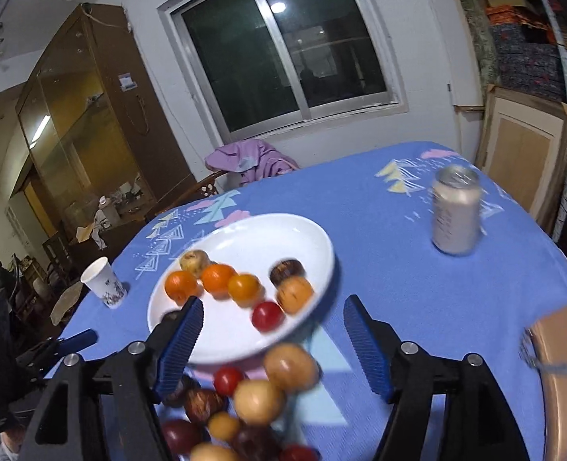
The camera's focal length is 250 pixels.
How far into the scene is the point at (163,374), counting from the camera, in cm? 6.4 centimetres or so.
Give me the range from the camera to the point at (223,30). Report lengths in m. The depth is 1.108 metres.
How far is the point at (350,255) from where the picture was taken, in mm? It's roughly 308 millimetres from the lens.
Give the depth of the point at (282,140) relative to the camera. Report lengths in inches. Close to 53.2 inches.
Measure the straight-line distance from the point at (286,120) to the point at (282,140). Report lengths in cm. Estimated: 15.6 centimetres.
